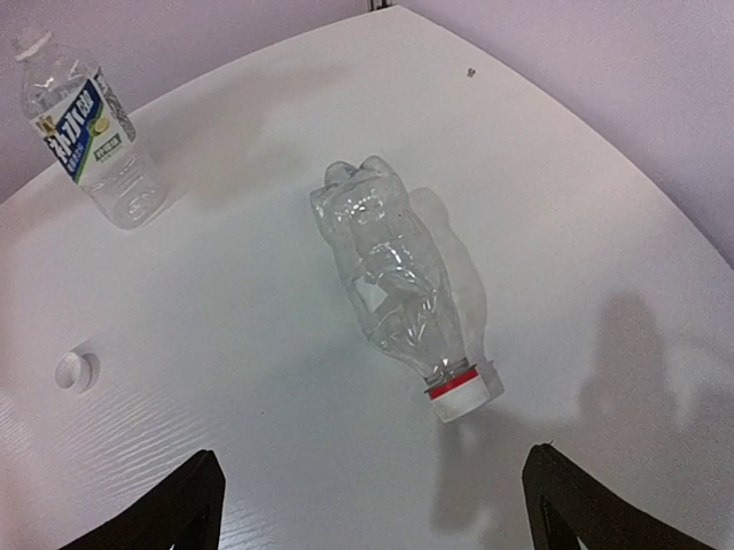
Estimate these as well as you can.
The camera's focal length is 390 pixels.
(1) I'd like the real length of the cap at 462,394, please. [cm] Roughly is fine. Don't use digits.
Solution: Three centimetres.
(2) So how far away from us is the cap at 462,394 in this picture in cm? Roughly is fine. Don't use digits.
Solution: Nineteen centimetres.
